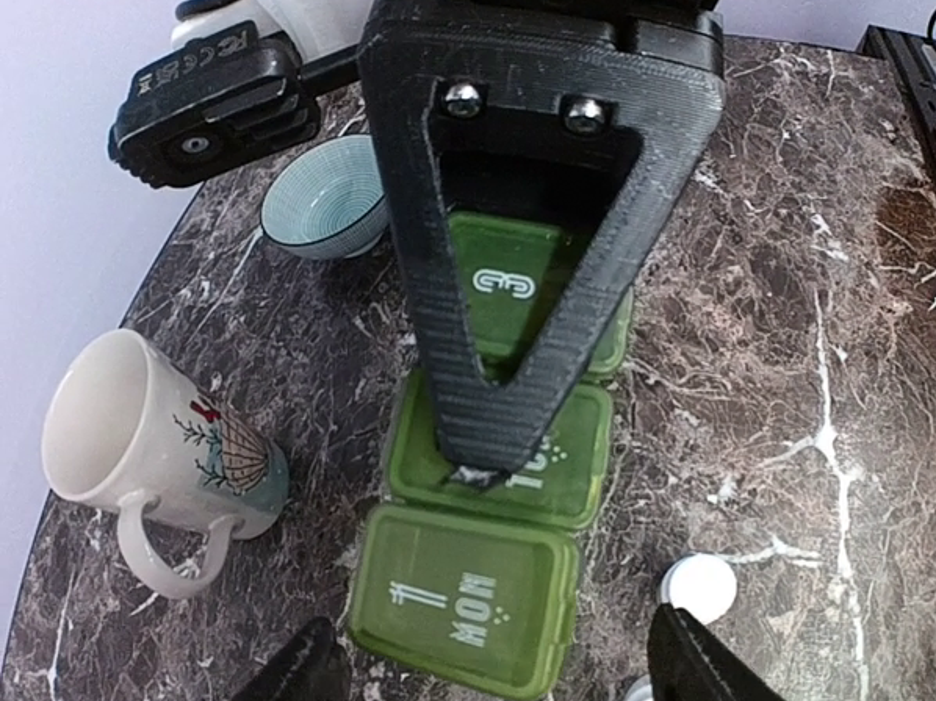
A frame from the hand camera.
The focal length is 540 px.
How far apart are the jaw tips and the mug at column 141, row 448?
=> 19 cm.
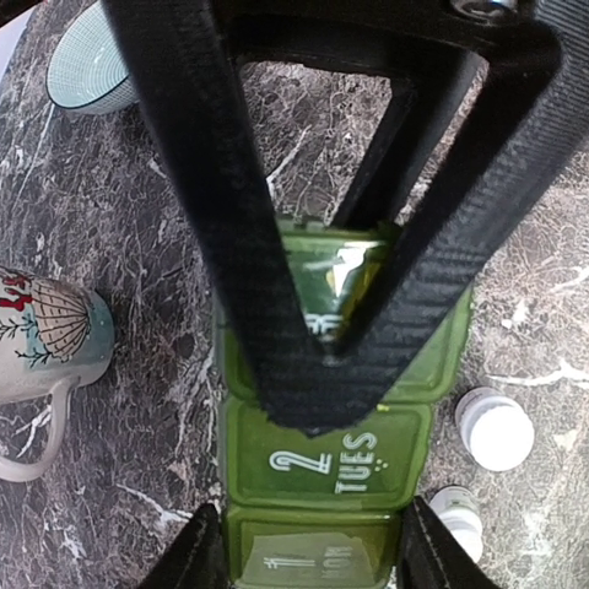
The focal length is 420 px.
How far apart are the jaw tips and the bottle at column 497, row 430?
=> 11 cm.
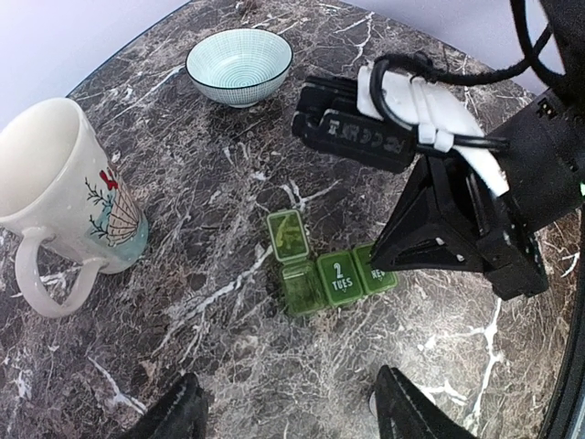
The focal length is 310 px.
How far apart are the jaw tips and the mug at column 66, row 200?
=> 15 cm.
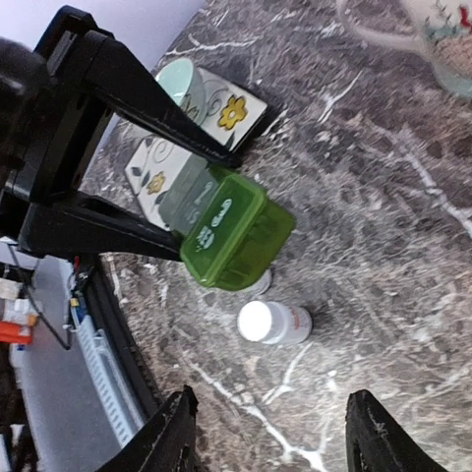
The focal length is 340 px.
How far apart are the jaw tips and the mug at column 178, row 78?
=> 42 cm.
